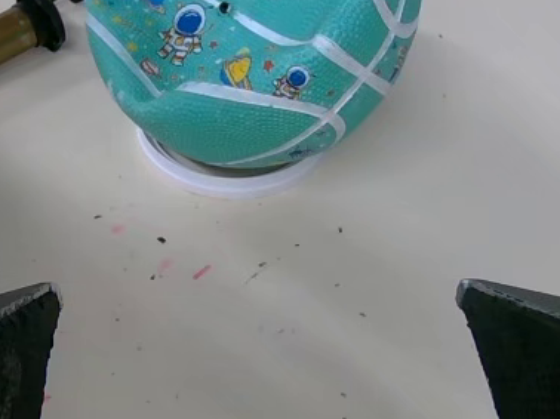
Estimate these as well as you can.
What depth does the camera see pixel x=542, y=347 at, in cm? No need to be exact. Tell me briefly.
Answer: Looks like 8 centimetres.
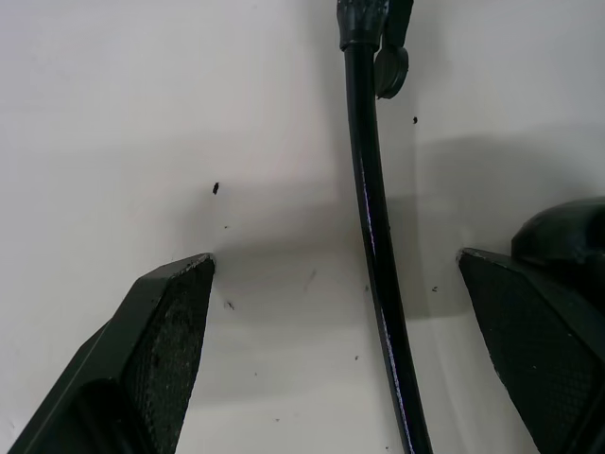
What depth does the camera see pixel x=493, y=99 at, in cm? No need to be exact. Tell me briefly.
Answer: Looks like 10 centimetres.
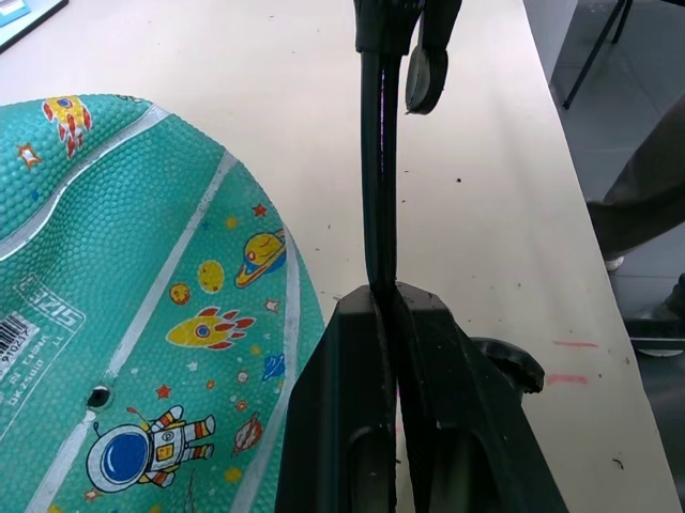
What depth does the camera see pixel x=180, y=154 at, in cm? No need to be exact. Tell me briefly.
Answer: Looks like 15 centimetres.
